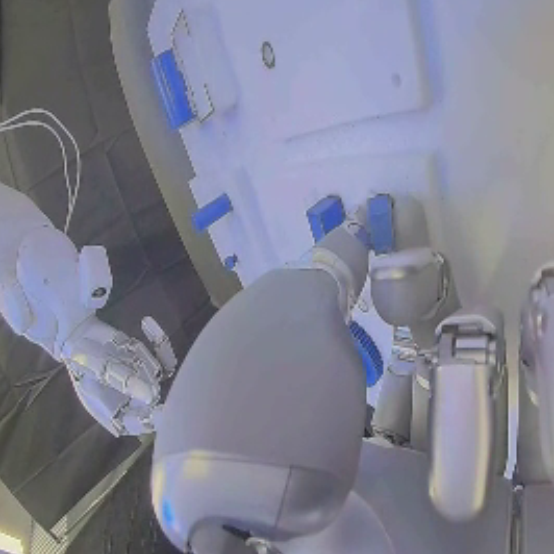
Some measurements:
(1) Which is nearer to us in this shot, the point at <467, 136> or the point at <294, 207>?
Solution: point at <467, 136>
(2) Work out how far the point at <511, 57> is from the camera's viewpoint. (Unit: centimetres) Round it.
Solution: 6
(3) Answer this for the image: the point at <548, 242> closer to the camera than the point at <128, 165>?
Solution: Yes.
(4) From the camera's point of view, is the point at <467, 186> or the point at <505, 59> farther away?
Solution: point at <467, 186>
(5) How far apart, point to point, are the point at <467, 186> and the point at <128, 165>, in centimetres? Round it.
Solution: 139
